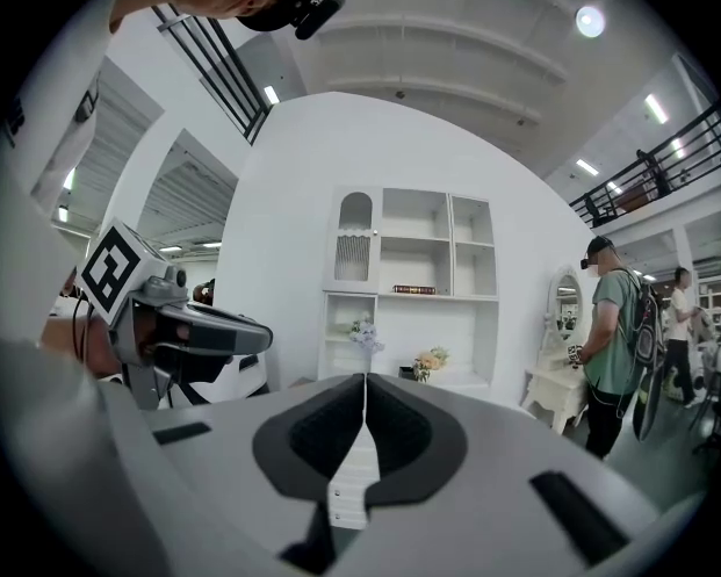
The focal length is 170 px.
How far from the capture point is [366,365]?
110.2cm

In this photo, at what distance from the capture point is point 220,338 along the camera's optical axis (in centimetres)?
12.5

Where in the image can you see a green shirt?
(613,339)

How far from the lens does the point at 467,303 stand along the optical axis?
3.557 feet

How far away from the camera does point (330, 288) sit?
923 mm

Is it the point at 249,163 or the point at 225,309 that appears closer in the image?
the point at 225,309

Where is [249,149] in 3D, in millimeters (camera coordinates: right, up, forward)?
(-1214, 1505, 1425)

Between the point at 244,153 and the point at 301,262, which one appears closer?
the point at 301,262

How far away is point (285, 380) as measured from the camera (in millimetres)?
1148

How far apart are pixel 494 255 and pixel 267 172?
193.4cm

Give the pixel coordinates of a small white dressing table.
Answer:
(554,391)

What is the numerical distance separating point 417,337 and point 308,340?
29.02 inches

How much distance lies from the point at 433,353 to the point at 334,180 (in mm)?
1375

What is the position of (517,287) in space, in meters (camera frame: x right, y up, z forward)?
(1.183, 0.010, 1.059)

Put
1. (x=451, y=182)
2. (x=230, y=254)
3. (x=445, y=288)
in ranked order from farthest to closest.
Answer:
(x=230, y=254) → (x=451, y=182) → (x=445, y=288)

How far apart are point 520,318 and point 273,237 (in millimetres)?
2006

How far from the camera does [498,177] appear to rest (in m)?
1.140

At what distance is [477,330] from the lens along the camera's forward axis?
1031 millimetres

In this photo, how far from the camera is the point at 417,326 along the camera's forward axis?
3.634 feet
